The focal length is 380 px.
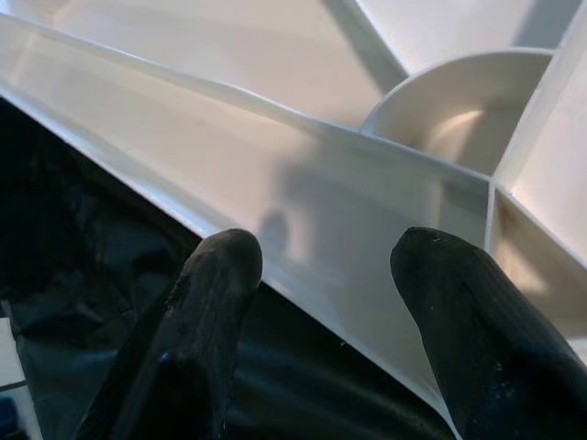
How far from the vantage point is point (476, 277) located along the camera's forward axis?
7.0 cm

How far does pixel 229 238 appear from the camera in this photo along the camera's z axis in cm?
9.3

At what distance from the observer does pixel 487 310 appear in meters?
0.06

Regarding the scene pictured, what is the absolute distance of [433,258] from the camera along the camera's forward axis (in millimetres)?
79

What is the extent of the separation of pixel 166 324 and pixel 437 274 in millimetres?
52

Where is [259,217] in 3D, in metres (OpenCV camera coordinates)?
(-0.018, -0.001, 0.176)

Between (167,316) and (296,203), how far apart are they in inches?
4.59

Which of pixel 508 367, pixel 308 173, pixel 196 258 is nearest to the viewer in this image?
pixel 508 367

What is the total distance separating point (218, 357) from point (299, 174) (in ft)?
0.39

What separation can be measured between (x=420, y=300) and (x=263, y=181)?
116 millimetres

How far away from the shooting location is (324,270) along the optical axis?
15.3 centimetres

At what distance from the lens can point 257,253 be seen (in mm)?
100

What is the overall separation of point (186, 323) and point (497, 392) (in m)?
0.05

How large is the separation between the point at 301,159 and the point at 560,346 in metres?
0.13

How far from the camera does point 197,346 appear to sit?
0.06m

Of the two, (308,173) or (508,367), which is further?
(308,173)

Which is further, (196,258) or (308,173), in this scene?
(308,173)

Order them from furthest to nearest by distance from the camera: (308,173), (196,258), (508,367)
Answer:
(308,173) > (196,258) > (508,367)

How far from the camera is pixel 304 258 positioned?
0.523ft

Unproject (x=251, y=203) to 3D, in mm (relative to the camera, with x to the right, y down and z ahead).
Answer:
(-22, -7, 181)

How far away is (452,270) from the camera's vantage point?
7.3 centimetres

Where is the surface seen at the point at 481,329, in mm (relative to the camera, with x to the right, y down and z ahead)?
(31, 19, 62)
